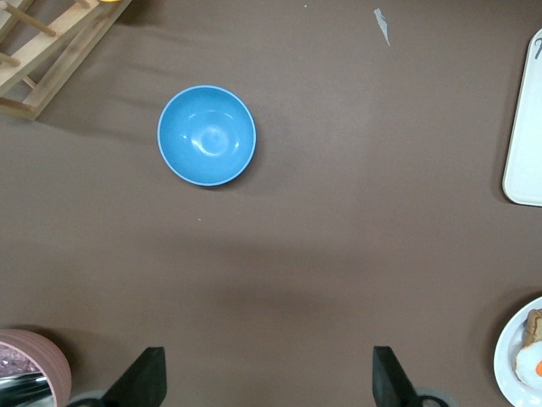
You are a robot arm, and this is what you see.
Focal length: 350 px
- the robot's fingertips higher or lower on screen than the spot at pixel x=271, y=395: higher
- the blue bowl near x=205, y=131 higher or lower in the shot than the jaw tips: higher
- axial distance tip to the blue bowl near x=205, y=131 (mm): 365
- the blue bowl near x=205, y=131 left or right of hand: left
